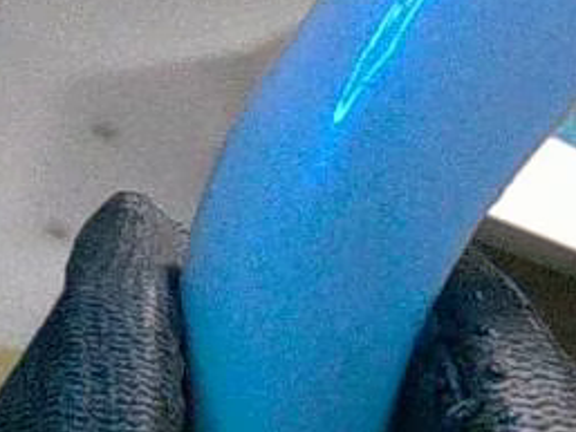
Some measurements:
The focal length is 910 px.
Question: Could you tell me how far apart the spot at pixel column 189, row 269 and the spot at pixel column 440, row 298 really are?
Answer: 0.021 metres

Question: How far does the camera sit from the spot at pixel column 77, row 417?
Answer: 0.061 metres

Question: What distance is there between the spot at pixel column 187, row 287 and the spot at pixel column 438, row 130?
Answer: 0.024 metres

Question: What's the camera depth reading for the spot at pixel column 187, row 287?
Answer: 0.077 metres

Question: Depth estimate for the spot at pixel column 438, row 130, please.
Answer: 0.072 metres

